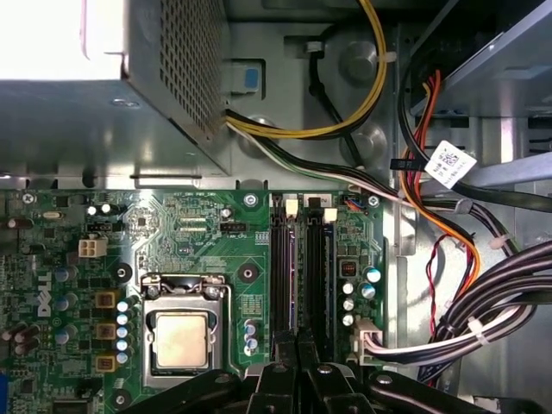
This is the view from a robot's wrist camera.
In this picture, how far from the camera is pixel (44, 23), in m? Digits only.
0.062
Relative to the camera, is pixel (378, 365) nearer than pixel (21, 59)? (Y/N)
N.
For this image, determine the depth of pixel (348, 224). Report lengths in m. Digits only.
0.202
How far is pixel (327, 223) away from pixel (51, 191), in m? Digits only.
0.164
